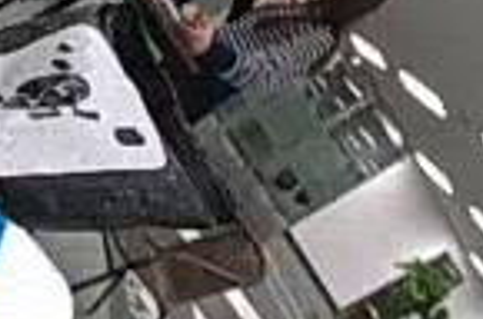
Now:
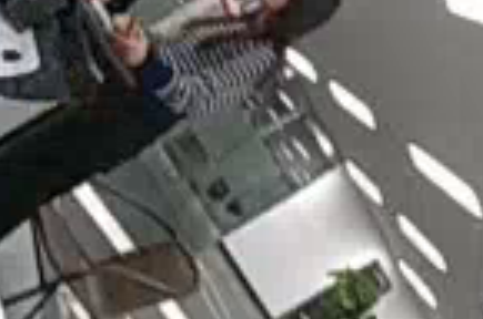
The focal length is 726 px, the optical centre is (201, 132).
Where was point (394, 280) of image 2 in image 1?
[465, 273]
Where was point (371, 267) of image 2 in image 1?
[441, 258]
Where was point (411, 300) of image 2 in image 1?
out of view
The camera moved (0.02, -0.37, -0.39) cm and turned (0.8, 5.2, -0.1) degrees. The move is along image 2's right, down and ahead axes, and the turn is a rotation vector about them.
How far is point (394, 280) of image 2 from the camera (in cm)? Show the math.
Same point in image 1: (465, 273)
Lens distortion: small
Corrected for the turn = (465, 273) rotated by (-0.8, -5.2, 0.1) degrees = (393, 280)
Shift in x = 393 - 394 = -1 px, too small to triangulate
Depth by eye ≈ 843.1 cm
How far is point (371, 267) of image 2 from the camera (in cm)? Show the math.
Same point in image 1: (441, 258)
Lens distortion: small
Corrected for the turn = (441, 258) rotated by (-0.8, -5.2, 0.1) degrees = (370, 266)
Shift in x = 370 - 371 = -1 px, too small to triangulate
Depth by eye ≈ 841.3 cm
